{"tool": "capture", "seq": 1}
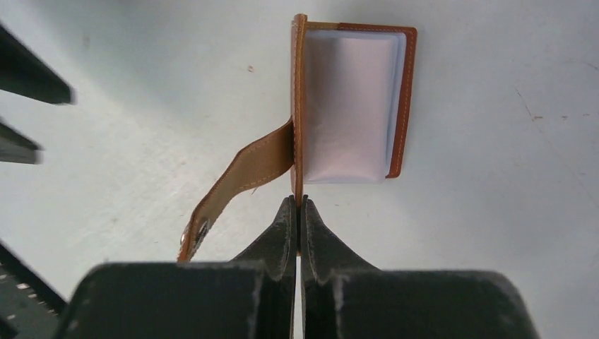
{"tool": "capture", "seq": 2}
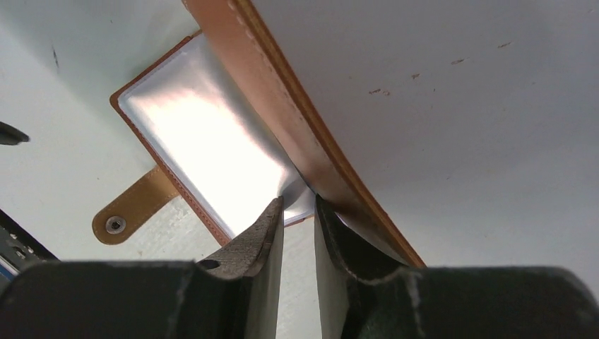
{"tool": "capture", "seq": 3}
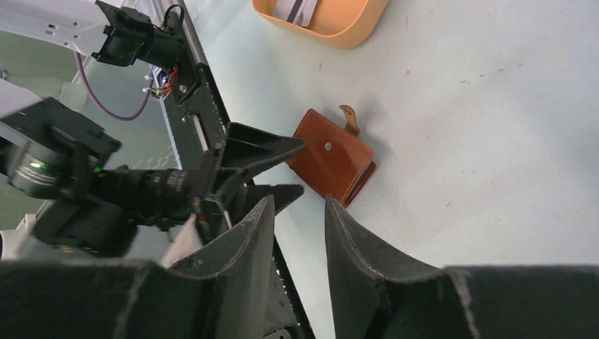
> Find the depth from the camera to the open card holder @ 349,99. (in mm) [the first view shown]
188 millimetres
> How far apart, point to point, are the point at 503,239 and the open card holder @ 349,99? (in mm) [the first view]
178 millimetres
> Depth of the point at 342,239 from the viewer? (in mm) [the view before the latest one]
93 millimetres
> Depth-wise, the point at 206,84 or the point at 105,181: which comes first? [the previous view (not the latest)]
the point at 206,84
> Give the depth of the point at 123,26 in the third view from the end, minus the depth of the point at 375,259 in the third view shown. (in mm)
130 millimetres
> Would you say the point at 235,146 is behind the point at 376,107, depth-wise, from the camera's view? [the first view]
yes
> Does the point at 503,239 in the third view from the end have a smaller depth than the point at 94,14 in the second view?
no
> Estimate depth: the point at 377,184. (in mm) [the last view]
336 millimetres
